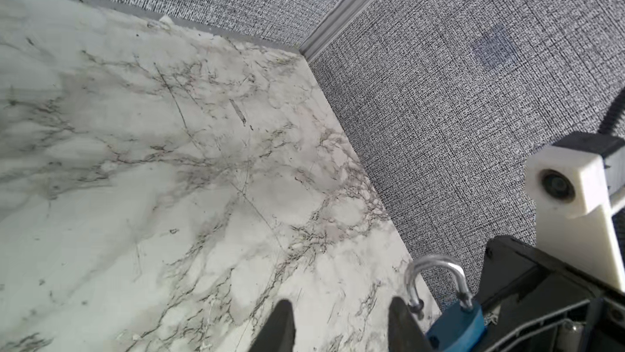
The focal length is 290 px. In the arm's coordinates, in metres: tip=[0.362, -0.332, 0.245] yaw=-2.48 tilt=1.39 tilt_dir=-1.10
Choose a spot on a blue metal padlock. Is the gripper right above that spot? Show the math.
Blue metal padlock: at (456, 332)
Going straight down, the gripper lands: below the image
Gap right in the image ~ 0.093 m
Gap up in the image ~ 0.017 m
Image right, in the arm's axes = (cos(yaw), sin(yaw)) = (cos(-2.48), sin(-2.48)) = (-0.789, -0.614)
Image up, in the arm's axes = (-sin(yaw), cos(yaw)) = (0.614, -0.789)
Move = gap right * image right + gap up * image up = 0.093 * (-0.789, -0.614) + 0.017 * (0.614, -0.789) = (-0.063, -0.071) m
New position = tip + move = (0.362, -0.332) + (-0.063, -0.071) = (0.299, -0.403) m
Distance to move = sqrt((-0.063)**2 + (-0.071)**2) = 0.095 m
Lined up (within 0.02 m)? 0.095 >= 0.02, so no
